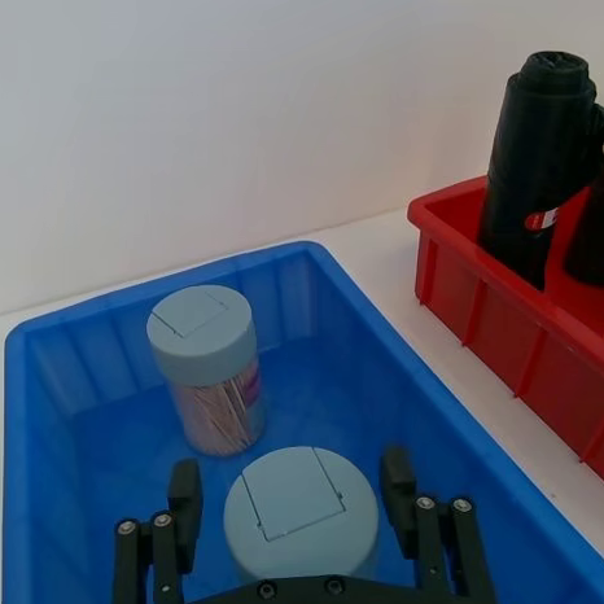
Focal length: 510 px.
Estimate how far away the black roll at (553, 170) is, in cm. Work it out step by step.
Physical size ≈ 4.9 cm
Edges: (491, 151), (588, 181)
Size in the image = sqrt((588 - 491)^2 + (181 - 151)^2) = 102 px
Depth = focal length * physical size / size in the image = 510 * 4.9 / 102 = 24.5 cm
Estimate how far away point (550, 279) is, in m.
0.36
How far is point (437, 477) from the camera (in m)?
0.21
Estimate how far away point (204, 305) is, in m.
0.23
